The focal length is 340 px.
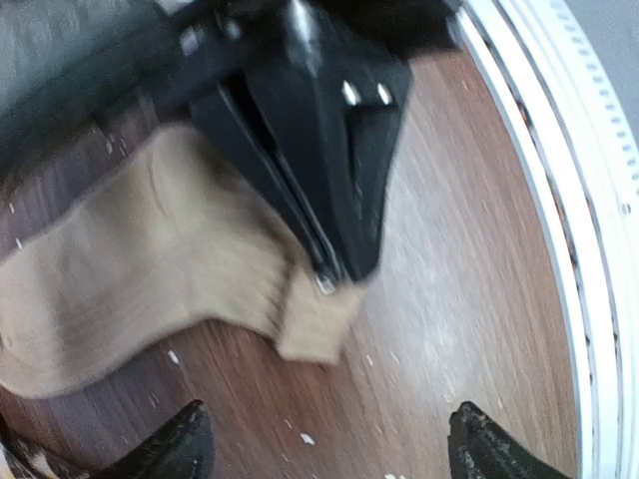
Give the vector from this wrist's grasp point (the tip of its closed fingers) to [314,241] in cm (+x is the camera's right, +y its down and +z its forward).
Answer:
(-0.6, -5.5, 1.5)

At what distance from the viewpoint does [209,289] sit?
0.139 meters

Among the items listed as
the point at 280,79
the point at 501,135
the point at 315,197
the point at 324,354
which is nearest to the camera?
the point at 280,79

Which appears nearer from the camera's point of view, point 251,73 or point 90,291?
point 251,73

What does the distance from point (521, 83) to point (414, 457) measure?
8.75 inches

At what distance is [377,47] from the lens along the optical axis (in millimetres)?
90

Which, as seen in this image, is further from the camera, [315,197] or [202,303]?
[202,303]

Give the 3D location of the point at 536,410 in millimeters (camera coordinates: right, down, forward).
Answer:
(122, 94, 155)

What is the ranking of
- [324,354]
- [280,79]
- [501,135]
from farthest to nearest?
[501,135], [324,354], [280,79]

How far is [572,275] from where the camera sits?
0.162 meters

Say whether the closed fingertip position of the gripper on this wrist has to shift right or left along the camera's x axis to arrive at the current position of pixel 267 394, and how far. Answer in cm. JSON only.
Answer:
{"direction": "left", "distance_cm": 2.9}

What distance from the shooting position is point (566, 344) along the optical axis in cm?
15.9

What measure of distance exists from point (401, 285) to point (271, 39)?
115 millimetres

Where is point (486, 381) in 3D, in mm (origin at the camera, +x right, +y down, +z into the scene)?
(82, 68, 152)

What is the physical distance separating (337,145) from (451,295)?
0.101 m

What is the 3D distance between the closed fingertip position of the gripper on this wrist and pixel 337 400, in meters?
0.053

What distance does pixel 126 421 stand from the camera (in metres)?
0.131

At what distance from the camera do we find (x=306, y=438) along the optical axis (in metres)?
0.140

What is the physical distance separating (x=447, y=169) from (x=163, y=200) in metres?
0.136

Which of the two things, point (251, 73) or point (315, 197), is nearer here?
point (251, 73)

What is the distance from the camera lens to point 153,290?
137 millimetres

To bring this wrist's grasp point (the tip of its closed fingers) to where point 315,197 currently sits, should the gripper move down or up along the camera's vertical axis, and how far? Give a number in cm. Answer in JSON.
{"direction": "up", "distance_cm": 6.8}

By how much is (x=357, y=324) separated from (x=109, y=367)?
122 millimetres

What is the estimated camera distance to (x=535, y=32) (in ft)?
0.558

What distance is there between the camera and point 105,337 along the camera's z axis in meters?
0.132

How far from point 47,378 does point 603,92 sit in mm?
401

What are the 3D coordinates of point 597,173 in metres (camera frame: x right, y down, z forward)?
(0.176, -0.050, 0.167)
